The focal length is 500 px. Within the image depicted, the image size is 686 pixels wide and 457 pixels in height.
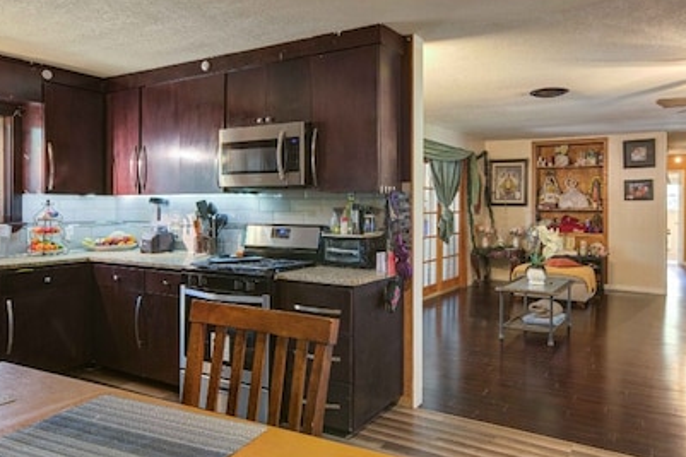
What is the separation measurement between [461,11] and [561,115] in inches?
149

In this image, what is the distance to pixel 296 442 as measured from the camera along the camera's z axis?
1.14 m

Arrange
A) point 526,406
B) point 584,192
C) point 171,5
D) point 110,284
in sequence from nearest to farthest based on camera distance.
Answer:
1. point 171,5
2. point 526,406
3. point 110,284
4. point 584,192

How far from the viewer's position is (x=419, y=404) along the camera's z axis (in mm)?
3227

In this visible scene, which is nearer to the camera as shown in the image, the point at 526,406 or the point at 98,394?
the point at 98,394

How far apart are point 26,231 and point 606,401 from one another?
14.4ft

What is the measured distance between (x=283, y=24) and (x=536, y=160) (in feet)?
19.8

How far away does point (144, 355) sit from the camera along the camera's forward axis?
360 centimetres

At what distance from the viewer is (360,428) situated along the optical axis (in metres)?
2.89

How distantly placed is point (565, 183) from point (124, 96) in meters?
6.39

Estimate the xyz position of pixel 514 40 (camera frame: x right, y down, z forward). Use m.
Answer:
(1.09, -1.20, 3.04)

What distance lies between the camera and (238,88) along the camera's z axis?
350cm

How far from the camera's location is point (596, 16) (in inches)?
102

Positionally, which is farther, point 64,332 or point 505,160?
point 505,160

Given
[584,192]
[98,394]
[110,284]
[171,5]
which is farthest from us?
[584,192]

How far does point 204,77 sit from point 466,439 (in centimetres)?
298

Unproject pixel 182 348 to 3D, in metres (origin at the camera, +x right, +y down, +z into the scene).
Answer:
(-1.04, 0.77, 3.37)

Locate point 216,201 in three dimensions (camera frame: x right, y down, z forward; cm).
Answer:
(-102, -24, 410)

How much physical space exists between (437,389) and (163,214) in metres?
2.70

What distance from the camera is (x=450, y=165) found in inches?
286

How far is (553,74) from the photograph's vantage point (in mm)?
3841

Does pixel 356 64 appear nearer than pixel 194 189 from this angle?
Yes

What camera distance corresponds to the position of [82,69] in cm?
398
